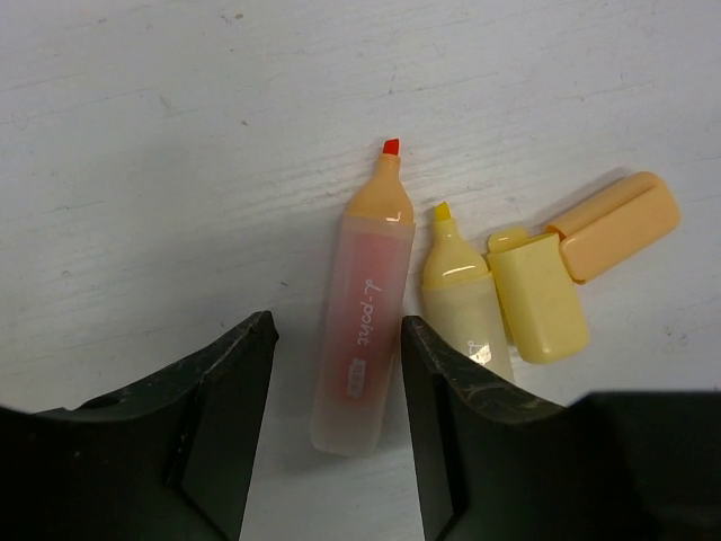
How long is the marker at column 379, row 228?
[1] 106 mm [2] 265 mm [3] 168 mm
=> 1
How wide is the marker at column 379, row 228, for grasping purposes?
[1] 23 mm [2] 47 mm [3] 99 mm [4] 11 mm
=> 1
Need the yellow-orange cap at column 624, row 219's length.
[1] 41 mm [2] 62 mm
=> 1
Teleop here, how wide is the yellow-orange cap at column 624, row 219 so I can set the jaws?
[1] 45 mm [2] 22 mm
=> 2
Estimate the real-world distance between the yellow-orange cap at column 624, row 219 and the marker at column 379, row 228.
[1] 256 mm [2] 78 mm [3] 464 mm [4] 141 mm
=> 2
